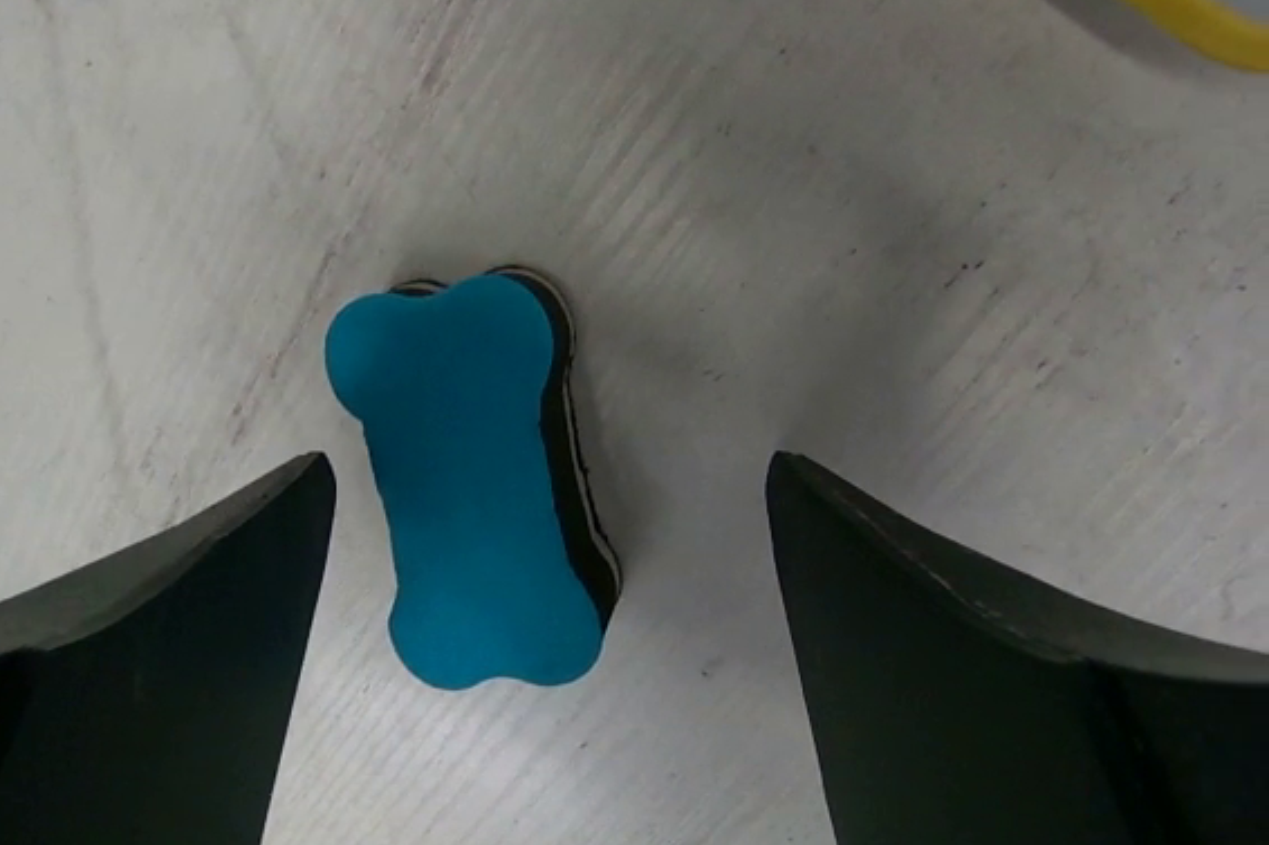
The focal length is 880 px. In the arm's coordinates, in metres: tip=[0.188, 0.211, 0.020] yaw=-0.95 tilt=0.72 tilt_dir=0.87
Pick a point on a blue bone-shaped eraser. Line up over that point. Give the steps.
Blue bone-shaped eraser: pixel (474, 489)
Spot straight below the gripper: (546, 480)
Gap right in the image ≈ -0.011 m
Gap up in the image ≈ -0.001 m
Image right, in the arm's axes = (cos(yaw), sin(yaw)) = (cos(-0.95), sin(-0.95)) = (0.582, -0.813)
Image up, in the arm's axes = (-sin(yaw), cos(yaw)) = (0.813, 0.582)
Move = gap right * image right + gap up * image up = -0.011 * (0.582, -0.813) + (-0.001) * (0.813, 0.582) = (-0.007, 0.008) m
Goal = tip + move = (0.188, 0.211) + (-0.007, 0.008) = (0.181, 0.219) m
Distance to move = sqrt((-0.007)^2 + 0.008^2) = 0.011 m
Lined up before the move (within 0.02 m)? 0.011 < 0.02, so yes
